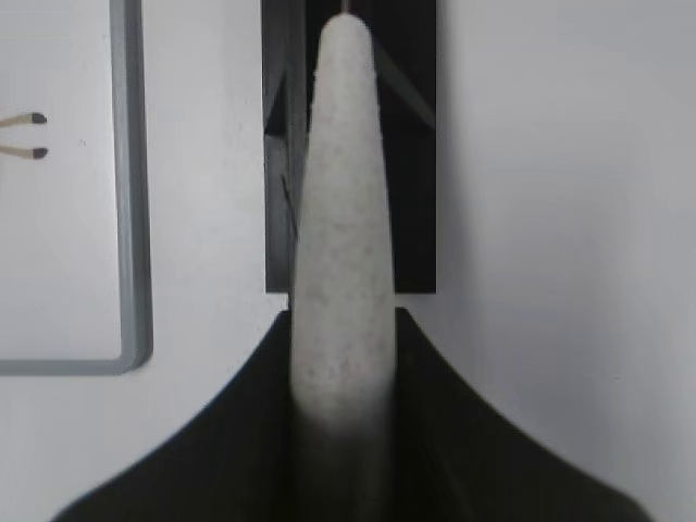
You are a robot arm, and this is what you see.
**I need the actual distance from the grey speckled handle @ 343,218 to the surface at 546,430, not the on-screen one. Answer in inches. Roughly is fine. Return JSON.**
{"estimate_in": 8}

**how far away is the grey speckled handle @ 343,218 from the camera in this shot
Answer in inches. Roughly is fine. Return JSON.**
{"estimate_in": 4}

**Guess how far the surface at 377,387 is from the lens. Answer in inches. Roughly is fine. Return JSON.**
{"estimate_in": 3}

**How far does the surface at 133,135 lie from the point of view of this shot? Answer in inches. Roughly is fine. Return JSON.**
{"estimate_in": 9}

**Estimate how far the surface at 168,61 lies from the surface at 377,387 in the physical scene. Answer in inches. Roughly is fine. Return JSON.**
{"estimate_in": 8}

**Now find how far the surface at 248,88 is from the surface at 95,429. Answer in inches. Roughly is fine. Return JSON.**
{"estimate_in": 7}

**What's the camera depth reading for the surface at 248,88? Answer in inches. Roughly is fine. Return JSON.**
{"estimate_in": 9}

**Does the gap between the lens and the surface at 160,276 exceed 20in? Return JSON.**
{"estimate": false}

